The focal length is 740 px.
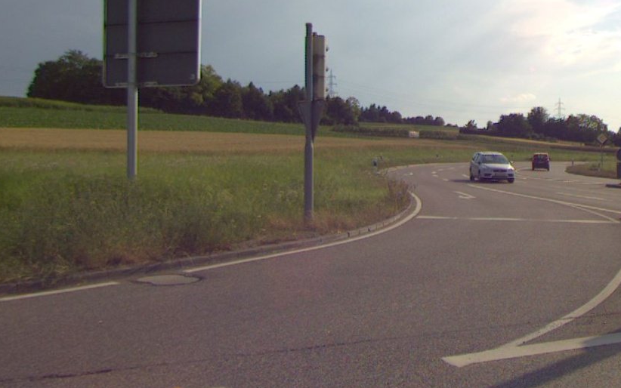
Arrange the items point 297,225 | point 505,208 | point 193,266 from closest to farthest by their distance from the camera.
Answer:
point 193,266
point 297,225
point 505,208

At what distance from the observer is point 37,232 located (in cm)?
924

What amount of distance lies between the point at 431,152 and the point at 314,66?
60192 mm

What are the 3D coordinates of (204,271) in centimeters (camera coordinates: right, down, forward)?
(-119, 86, 912)

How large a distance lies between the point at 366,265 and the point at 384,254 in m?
1.23

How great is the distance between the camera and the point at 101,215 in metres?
9.42

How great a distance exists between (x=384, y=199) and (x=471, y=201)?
373cm

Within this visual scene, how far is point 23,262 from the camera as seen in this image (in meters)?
8.73

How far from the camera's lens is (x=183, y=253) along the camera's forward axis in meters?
9.85

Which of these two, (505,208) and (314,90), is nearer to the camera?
(314,90)

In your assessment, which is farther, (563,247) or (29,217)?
(563,247)

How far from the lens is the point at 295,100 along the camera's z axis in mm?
13959

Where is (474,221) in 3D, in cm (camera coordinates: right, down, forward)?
(321, 55, 1444)

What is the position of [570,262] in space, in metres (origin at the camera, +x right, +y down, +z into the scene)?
(3.32, 0.86, 9.23)

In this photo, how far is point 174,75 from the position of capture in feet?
50.0

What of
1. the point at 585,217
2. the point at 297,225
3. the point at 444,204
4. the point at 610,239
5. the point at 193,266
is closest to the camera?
the point at 193,266

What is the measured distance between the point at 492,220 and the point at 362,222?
2762 millimetres

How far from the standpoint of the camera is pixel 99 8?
15.9m

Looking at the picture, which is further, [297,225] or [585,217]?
[585,217]

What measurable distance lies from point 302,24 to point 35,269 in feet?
21.9

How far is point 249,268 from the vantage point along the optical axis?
915 cm

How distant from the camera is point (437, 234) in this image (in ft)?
40.0

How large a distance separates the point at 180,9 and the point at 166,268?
714 cm
